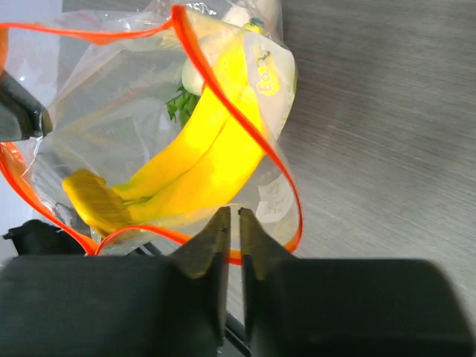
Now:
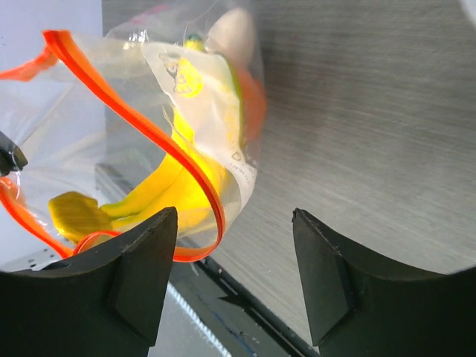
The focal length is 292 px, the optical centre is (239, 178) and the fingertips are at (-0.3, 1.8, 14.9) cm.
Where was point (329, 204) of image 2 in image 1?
[311, 217]
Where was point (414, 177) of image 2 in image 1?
[396, 198]
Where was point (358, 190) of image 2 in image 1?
[342, 206]
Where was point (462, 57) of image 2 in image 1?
[448, 96]
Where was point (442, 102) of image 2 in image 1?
[428, 133]
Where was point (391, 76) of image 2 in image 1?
[384, 103]
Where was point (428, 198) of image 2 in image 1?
[407, 219]
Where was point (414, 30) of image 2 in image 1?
[408, 66]
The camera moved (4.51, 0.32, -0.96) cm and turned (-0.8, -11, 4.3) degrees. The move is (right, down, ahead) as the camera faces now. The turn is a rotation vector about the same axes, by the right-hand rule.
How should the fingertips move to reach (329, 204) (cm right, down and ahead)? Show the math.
Same point in image 1: (311, 217)
Lens distortion: small
With the camera's turn undone = (311, 217) rotated by (0.8, 11, -4.3) degrees = (377, 207)
Disparity in x = 377 − 329 = 48 px
Pixels from centre = 377 − 239 = 138 px
Depth = (focal length × move right − pixels from centre × move ahead) / disparity = (292 × 4.51 − 138 × (-0.96)) / 48 = (1316.92 − (-132.48)) / 48 = 1449.4 / 48 = 30.2 cm
Right of the camera = (x − centre x) × depth / focal length = (329 − 239) × 30.2 / 292 = 9.3 cm
Down from the camera = (y − centre y) × depth / focal length = (204 − 178) × 30.2 / 292 = 2.7 cm
Offset = (right, down, depth) − fingertips = (9.3, 2.7, 30.2) − (-0.3, 1.8, 14.9) = (9.6, 0.9, 15.3) cm
Is that point where the fingertips would close? no
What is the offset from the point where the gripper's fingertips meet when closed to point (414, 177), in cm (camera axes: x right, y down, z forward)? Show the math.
Same point in image 1: (396, 198)
Lens distortion: small
With the camera's turn undone = (396, 198) rotated by (0.8, 11, -4.3) degrees = (479, 181)
Disparity in x = 479 − 414 = 65 px
Pixels from centre = 479 − 239 = 240 px
Depth = (focal length × move right − pixels from centre × move ahead) / disparity = (292 × 4.51 − 240 × (-0.96)) / 65 = (1316.92 − (-230.4)) / 65 = 1547.32 / 65 = 23.8 cm
Right of the camera ≈ 14.5 cm
Down from the camera ≈ -0.1 cm
Offset = (right, down, depth) − fingertips = (14.5, -0.1, 23.8) − (-0.3, 1.8, 14.9) = (14.8, -1.9, 8.9) cm
Is that point where the fingertips would close? no
